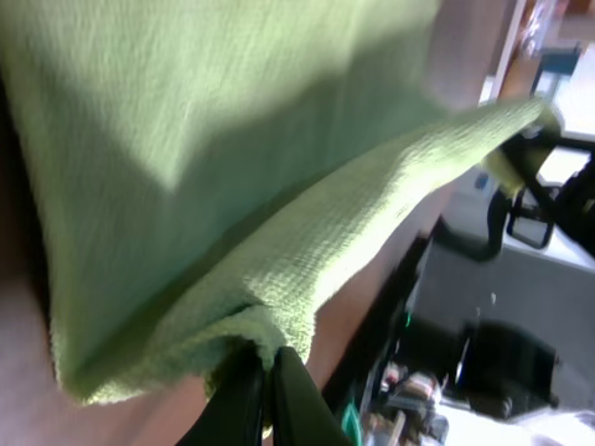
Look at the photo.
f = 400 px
### Point (154,185) is how far from the camera, in mm? A rough figure will do. Just the number.
100

### From the camera's point of view, which is nearer: point (515,24) or point (279,63)?
point (279,63)

### is the camera less than 56 mm away from point (130,356)
no

### How long would a straight line from point (6,63) to point (130,356) be, in mm? A rough figure will do. Just the number.
75

### Now determine: point (65,382) or point (6,63), which is farther from the camera?
point (65,382)

### How much distance separates the camera from point (496,294), in mm? A rough figure will do. Just the number.
2981

